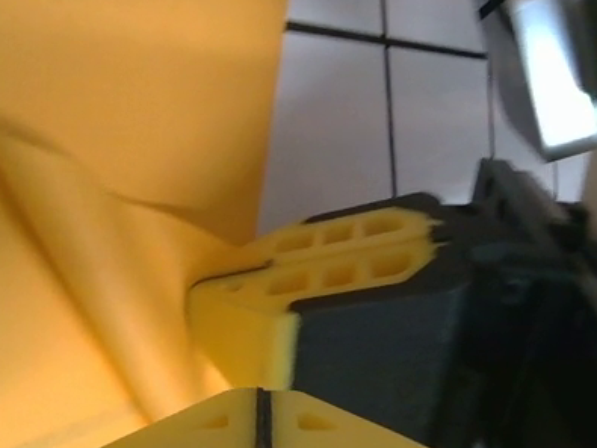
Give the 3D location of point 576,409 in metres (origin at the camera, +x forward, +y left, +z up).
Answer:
(0.122, -0.054, -0.036)

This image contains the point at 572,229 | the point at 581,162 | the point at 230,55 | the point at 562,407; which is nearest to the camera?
the point at 562,407

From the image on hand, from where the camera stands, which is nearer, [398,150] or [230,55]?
[230,55]

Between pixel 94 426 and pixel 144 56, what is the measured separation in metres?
0.09

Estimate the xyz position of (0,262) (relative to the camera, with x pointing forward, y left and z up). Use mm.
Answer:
(122, 63, -8)

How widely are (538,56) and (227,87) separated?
8.7 cm

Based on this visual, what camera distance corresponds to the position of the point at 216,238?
0.552ft

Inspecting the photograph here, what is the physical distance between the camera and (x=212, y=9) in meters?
0.17

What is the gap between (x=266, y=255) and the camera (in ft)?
0.52

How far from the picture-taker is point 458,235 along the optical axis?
0.468ft

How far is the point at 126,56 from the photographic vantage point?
0.14 m

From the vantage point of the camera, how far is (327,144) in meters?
0.21

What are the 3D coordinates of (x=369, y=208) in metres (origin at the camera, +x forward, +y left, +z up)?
(0.169, -0.020, 0.005)

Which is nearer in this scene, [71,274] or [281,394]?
[281,394]

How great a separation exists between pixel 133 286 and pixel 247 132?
0.06m

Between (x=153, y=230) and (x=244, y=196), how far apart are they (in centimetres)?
3.6

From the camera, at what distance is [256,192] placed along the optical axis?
181 millimetres

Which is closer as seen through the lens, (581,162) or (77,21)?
(77,21)

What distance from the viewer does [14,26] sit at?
0.12 metres

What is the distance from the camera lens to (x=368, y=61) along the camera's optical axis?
0.23m

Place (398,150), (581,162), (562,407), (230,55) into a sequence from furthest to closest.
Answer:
(581,162), (398,150), (230,55), (562,407)

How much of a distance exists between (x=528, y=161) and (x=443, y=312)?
263 mm

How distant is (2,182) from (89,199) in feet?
0.06
